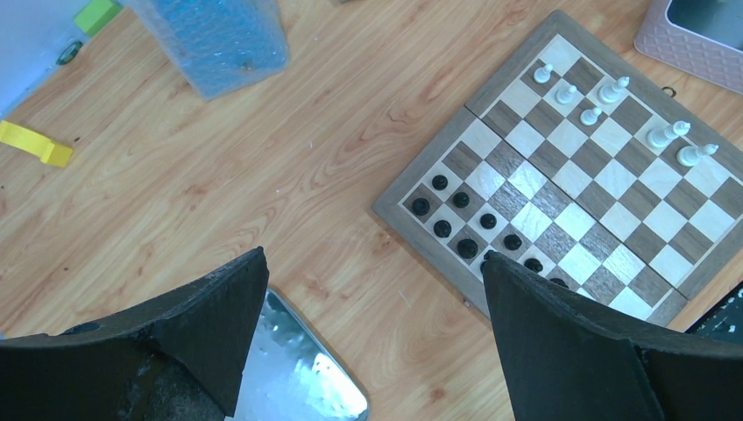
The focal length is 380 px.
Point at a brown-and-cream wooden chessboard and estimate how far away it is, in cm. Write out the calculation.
Position in the image: (623, 218)
Edge pixels: (469, 100), (686, 300)
Apparent size = √((686 - 469)² + (300 - 100)²) = 295 px
Real size ≈ 28.6 cm
Distance from the camera = focal length × real size / apparent size = 380 × 28.6 / 295 = 36.8 cm
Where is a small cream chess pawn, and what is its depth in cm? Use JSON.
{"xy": [689, 155], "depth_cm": 36.3}
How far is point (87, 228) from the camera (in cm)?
44.8
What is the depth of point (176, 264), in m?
0.43
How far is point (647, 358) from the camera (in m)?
0.06
